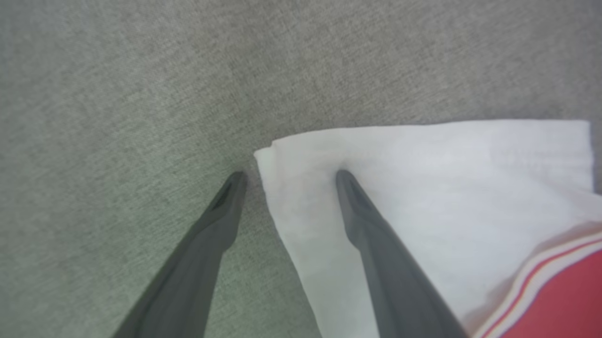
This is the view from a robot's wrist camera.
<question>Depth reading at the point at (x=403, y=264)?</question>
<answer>6.1 centimeters</answer>
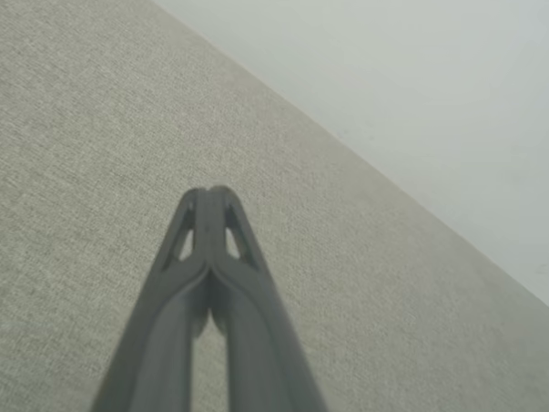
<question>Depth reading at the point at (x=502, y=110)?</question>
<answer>69.7 centimeters</answer>
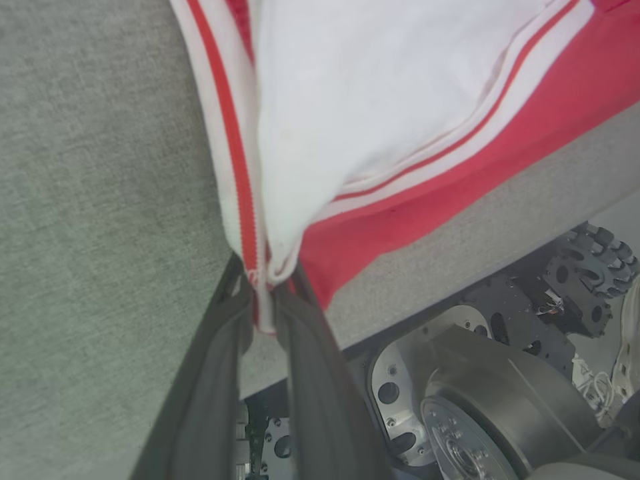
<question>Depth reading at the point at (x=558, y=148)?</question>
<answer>15.7 centimeters</answer>
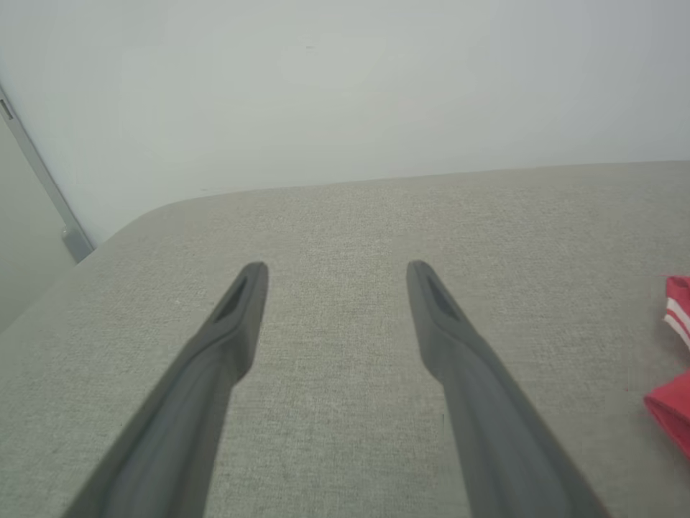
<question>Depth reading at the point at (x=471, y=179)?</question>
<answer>44.0 centimeters</answer>
